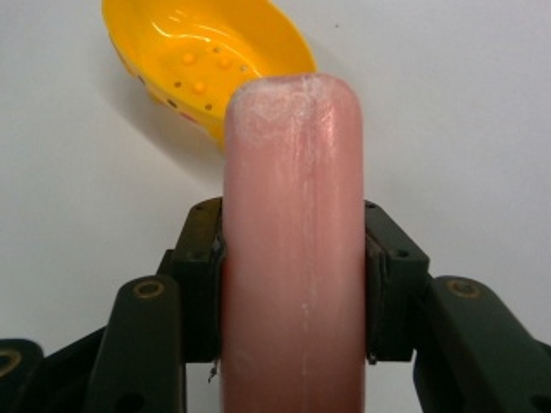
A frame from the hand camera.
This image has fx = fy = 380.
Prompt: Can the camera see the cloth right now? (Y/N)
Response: N

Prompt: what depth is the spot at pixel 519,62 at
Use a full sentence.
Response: The camera is separated from the spot at pixel 519,62 by 246mm.

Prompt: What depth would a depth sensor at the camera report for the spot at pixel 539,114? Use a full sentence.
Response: The camera sees the spot at pixel 539,114 at a depth of 235mm.

